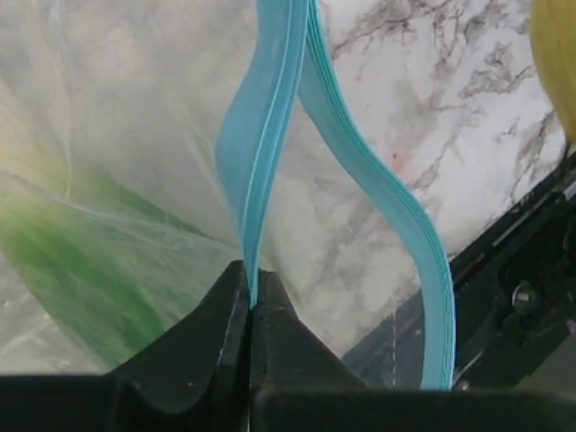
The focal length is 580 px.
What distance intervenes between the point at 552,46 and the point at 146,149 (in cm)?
25.0

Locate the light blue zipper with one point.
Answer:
(259, 144)

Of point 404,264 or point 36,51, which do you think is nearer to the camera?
point 36,51

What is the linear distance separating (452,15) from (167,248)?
0.954ft

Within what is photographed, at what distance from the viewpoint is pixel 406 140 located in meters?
0.45

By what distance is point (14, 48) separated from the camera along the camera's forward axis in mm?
306

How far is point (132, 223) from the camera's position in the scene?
0.34 metres

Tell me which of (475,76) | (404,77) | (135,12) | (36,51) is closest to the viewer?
(36,51)

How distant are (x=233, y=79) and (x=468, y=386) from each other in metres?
0.33

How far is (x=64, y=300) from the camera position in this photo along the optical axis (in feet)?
1.07

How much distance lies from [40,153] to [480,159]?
0.34 m

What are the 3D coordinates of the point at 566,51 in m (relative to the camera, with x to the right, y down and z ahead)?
(0.070, -0.042, 0.147)

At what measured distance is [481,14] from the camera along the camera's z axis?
1.555 feet

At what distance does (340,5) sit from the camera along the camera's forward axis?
406 mm

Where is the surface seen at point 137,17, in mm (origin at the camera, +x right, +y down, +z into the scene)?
(-88, -117, 337)

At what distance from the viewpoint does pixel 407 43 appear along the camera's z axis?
43.9 centimetres

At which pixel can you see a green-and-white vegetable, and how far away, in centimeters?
(18,190), 31.2 centimeters

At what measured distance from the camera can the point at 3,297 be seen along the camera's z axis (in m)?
0.32

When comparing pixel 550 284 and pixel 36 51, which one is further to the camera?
pixel 550 284
